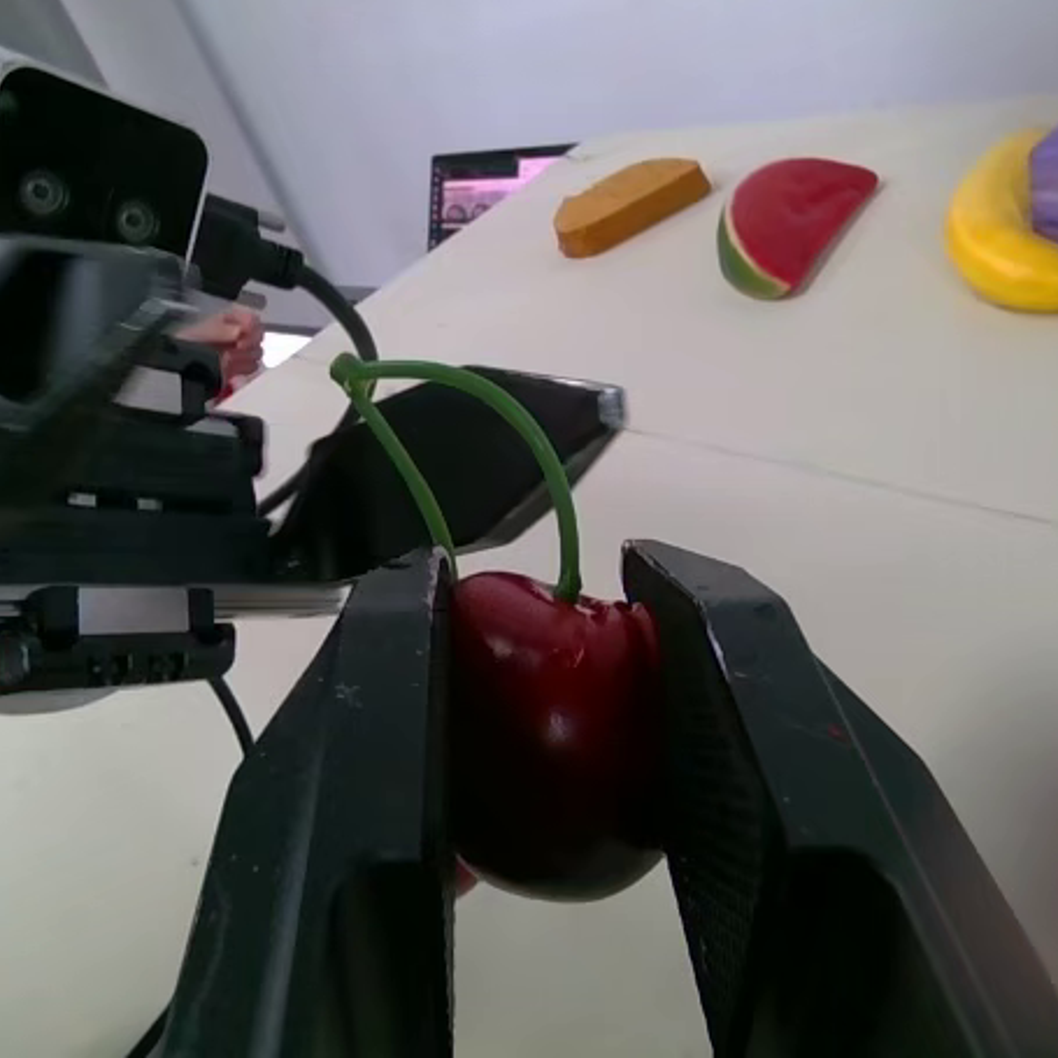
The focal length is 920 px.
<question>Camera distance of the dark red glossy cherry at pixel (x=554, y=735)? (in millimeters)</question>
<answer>Around 79mm.</answer>
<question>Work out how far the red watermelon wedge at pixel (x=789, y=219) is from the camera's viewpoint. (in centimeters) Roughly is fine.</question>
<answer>Around 53cm.</answer>
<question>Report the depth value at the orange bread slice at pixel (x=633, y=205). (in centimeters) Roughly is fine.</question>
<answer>Around 65cm.</answer>
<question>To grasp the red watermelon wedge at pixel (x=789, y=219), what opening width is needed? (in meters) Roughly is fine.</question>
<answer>Around 0.07m.</answer>
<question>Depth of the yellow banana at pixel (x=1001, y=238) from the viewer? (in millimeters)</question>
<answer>Around 433mm.</answer>
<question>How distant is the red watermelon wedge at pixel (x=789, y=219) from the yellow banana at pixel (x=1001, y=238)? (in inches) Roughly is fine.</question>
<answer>Around 5in.</answer>
